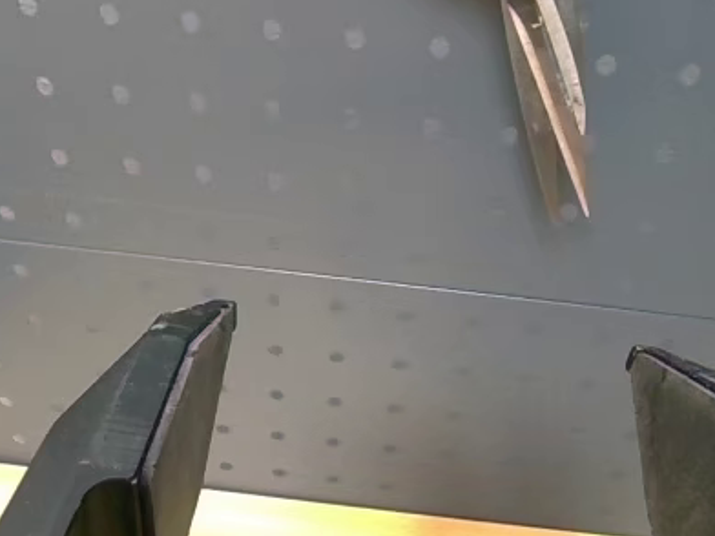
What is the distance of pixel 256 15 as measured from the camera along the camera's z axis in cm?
20.5

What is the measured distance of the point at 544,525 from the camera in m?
0.32

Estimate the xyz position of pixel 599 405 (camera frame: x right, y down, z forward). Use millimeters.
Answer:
(93, 54, 273)

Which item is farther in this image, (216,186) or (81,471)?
(216,186)

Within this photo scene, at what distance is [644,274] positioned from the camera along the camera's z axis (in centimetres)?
23.5

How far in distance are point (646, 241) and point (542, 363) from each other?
0.06 metres

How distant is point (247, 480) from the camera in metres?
0.33

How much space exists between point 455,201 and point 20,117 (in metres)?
0.14

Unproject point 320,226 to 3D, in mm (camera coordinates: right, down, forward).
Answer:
(-13, -13, 242)

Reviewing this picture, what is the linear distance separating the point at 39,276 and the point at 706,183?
0.23m

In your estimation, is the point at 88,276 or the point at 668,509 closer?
the point at 668,509

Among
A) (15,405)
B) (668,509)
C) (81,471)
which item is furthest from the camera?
(15,405)

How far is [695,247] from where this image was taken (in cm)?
22.8

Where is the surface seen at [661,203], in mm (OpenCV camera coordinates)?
(93, -20, 220)

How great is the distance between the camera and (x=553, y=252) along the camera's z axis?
0.770ft

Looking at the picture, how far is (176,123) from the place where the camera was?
228 millimetres

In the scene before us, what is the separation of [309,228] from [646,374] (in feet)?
0.48

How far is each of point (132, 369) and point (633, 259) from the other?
182 mm

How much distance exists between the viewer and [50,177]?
0.808ft

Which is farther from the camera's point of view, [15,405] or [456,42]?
[15,405]

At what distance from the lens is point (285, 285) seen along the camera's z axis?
0.845 ft

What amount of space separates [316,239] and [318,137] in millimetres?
37

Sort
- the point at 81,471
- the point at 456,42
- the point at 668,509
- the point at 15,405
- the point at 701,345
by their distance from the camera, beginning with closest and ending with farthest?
1. the point at 81,471
2. the point at 668,509
3. the point at 456,42
4. the point at 701,345
5. the point at 15,405
